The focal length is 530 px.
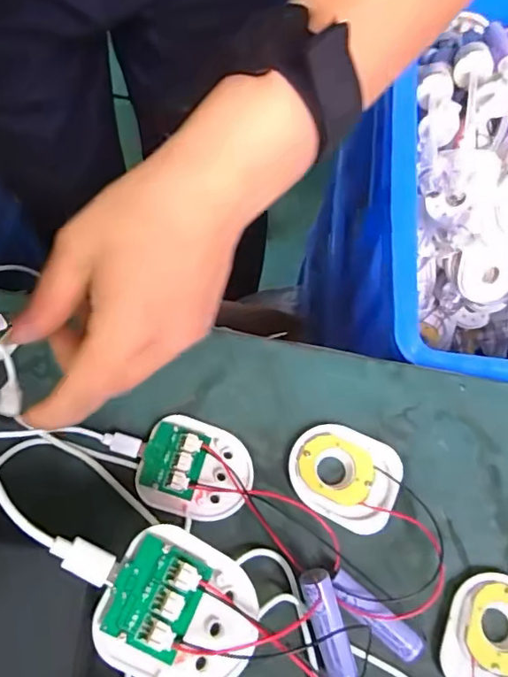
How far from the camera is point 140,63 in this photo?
1.668 ft

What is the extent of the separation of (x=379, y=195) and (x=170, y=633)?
0.348 metres

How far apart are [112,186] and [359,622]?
227 millimetres

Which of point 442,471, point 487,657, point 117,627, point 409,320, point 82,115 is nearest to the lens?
point 117,627

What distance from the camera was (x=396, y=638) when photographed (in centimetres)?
25.0

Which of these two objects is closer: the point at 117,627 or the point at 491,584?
the point at 117,627

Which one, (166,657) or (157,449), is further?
(157,449)

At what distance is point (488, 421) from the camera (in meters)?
0.315

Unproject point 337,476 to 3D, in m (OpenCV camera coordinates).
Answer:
(0.045, 0.075, 0.290)

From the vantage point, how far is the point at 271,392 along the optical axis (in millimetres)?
301

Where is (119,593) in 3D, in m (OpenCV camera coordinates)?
(-0.047, 0.089, 0.179)

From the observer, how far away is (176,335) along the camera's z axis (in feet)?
0.684

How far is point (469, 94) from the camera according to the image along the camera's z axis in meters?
0.419

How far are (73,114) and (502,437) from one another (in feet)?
1.565

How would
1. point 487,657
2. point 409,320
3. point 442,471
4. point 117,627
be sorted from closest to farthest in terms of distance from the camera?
1. point 117,627
2. point 487,657
3. point 442,471
4. point 409,320

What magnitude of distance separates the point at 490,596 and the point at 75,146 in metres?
0.533

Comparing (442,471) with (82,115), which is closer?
(442,471)

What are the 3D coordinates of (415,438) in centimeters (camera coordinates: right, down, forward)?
(9.0, 5.7, 30.4)

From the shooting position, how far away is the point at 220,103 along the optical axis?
21.3 centimetres

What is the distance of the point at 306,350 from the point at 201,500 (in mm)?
108

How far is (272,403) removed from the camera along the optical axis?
29.9cm

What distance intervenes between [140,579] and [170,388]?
0.415 feet

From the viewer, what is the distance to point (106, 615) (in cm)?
17.5
